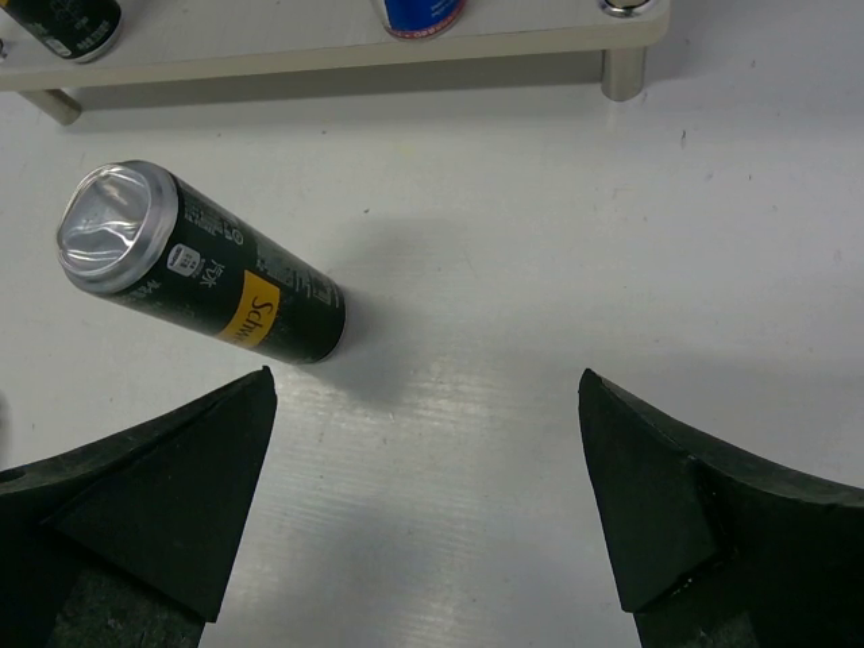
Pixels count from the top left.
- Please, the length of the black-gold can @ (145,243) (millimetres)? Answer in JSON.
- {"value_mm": 143}
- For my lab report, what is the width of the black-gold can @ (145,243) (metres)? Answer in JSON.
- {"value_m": 0.052}
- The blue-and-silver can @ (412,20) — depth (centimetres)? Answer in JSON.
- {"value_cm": 28.0}
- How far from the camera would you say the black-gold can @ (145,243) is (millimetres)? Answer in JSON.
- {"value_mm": 189}
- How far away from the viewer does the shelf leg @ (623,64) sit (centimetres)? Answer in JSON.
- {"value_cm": 29.1}
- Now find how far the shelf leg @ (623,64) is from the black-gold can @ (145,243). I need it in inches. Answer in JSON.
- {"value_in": 10.1}
